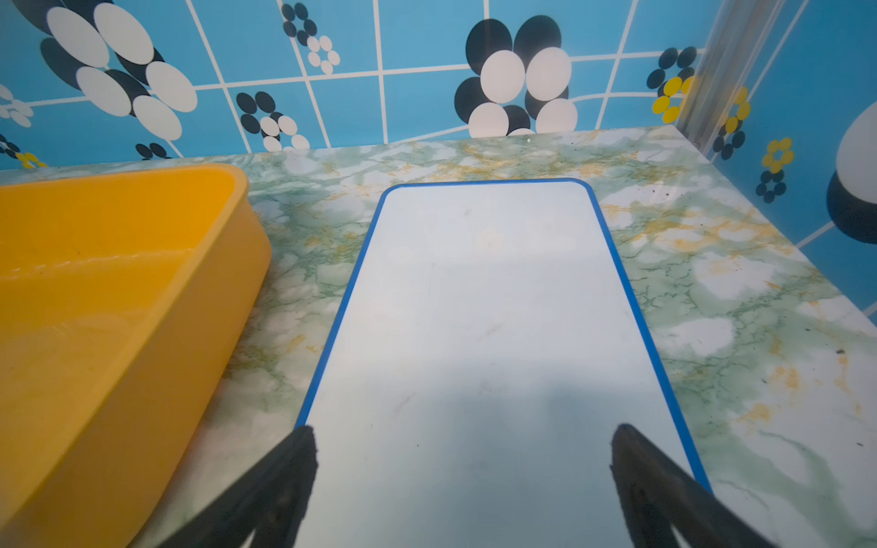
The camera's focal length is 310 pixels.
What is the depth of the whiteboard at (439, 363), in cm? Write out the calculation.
True size ≈ 20.9 cm
Opposite edges: (318, 364), (660, 362)
Size in the image = √((660 - 318)² + (364 - 362)²) = 342 px
Distance from the camera = focal length · true size / size in the image = 310 · 20.9 / 342 = 18.9 cm
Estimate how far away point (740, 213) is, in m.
0.272
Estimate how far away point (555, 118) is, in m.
0.409
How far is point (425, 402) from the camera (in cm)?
17.7
